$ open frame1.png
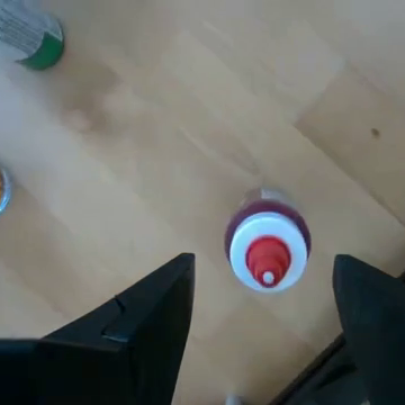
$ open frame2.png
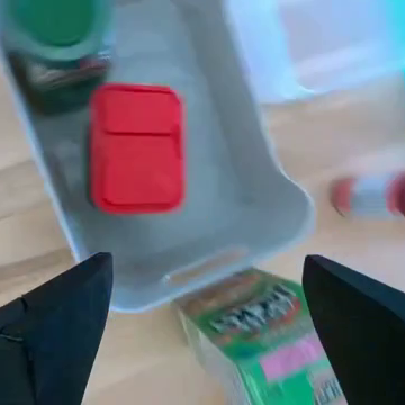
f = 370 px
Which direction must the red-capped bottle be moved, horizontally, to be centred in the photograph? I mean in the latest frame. left
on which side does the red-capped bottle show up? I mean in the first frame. right
